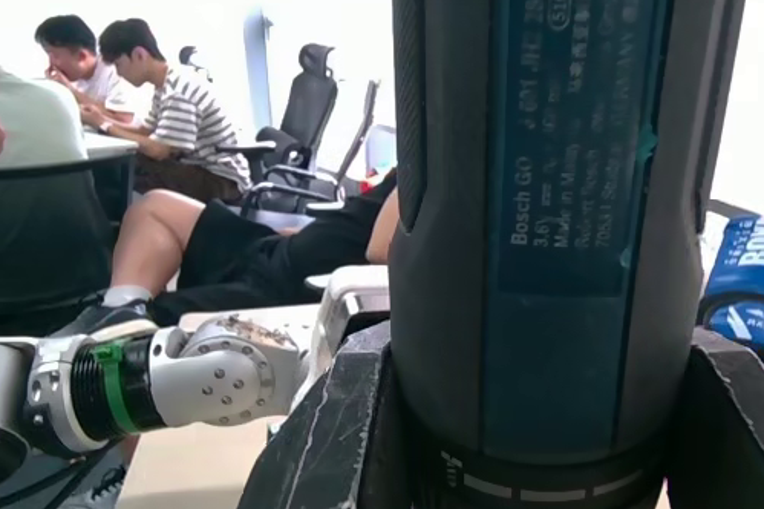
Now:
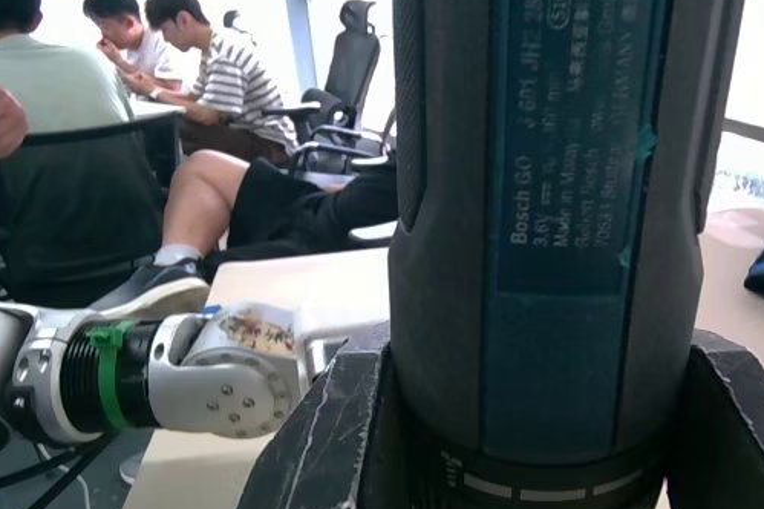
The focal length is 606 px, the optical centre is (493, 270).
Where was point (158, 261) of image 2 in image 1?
[107, 302]
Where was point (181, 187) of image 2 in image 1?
[133, 226]
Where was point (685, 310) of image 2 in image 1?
on the gripper
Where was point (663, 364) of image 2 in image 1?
on the gripper
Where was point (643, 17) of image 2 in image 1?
on the gripper
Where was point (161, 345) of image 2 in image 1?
moved
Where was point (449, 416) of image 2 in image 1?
on the gripper
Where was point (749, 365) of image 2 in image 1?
on the gripper
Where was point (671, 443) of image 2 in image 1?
on the gripper
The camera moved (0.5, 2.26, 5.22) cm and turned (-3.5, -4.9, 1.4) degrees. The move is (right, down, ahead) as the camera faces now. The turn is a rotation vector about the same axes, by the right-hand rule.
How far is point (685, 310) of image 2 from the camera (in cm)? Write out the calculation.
Match in image 1: it moves with the camera, so can't triangulate
Estimated depth ~ 6.8 cm
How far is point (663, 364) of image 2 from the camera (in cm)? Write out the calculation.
Match in image 1: it moves with the camera, so can't triangulate
Estimated depth ~ 6.9 cm
